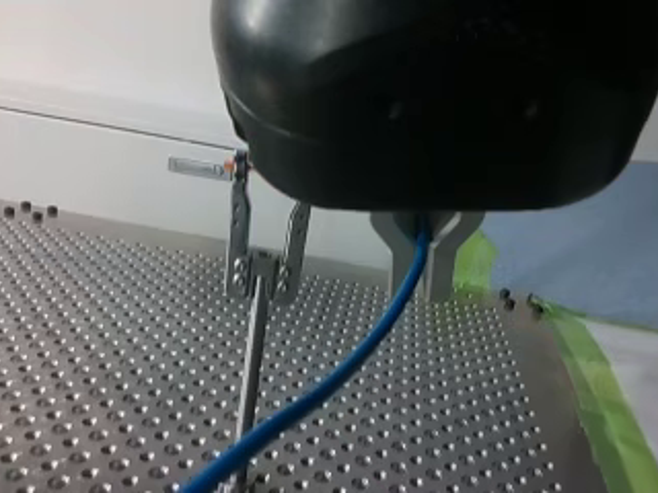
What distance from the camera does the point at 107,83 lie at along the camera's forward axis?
1395mm

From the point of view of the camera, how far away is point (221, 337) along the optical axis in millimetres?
470

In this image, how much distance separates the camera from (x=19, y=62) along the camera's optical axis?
55.53 inches

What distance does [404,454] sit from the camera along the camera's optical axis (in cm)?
35.5

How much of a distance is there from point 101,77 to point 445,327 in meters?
1.117

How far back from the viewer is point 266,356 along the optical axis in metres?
0.452

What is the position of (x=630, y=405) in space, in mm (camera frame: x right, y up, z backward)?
(229, -121, -459)

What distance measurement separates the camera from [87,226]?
67.2 centimetres

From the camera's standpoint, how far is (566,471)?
1.182 ft

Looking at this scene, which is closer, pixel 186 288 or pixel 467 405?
pixel 467 405

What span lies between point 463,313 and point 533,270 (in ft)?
0.915

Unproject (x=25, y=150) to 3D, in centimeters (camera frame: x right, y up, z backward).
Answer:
(-55.2, 17.4, -119.2)

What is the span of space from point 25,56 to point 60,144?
0.356 m

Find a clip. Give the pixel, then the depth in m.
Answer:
(264, 276), 0.275 m

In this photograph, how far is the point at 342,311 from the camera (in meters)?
0.553

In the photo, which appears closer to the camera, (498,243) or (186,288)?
(186,288)

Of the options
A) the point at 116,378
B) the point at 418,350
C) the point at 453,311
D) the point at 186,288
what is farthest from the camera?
the point at 453,311

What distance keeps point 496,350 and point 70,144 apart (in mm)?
937
